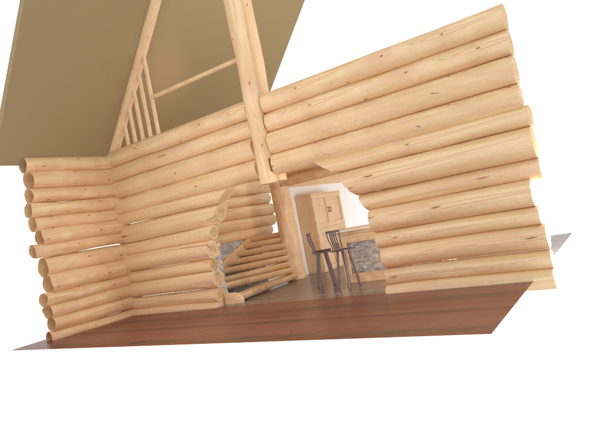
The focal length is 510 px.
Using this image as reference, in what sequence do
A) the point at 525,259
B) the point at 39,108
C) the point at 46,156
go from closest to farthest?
the point at 525,259
the point at 39,108
the point at 46,156

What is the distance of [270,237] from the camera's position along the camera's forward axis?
15.5 meters

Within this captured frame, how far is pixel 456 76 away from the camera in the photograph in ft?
28.7

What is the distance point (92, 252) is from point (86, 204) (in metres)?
1.27

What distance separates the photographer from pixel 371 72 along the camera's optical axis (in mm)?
9647

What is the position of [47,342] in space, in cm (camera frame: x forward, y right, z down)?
(1200, -582, 279)

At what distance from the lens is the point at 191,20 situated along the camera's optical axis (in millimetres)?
13861

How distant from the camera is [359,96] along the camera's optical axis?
386 inches

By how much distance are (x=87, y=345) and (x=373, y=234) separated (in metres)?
6.54

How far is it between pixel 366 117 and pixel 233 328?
4.63 metres

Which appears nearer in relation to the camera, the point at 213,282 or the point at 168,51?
the point at 213,282

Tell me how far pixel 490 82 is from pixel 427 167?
5.61ft

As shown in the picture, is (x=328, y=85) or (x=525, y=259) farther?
(x=328, y=85)

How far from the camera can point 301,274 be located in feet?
49.3

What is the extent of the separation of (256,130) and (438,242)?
14.8ft

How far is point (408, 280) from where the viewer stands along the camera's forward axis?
9.62 meters

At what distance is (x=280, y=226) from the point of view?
49.5 feet

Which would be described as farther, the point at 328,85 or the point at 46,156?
the point at 46,156

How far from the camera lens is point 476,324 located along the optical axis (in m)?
6.40

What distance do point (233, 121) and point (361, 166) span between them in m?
3.31

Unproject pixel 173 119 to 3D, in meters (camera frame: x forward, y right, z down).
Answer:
(15.28, -3.68, -3.08)

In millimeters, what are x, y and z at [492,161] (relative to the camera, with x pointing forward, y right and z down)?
(8548, 3253, -1017)

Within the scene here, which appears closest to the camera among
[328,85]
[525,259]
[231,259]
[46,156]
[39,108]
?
[525,259]
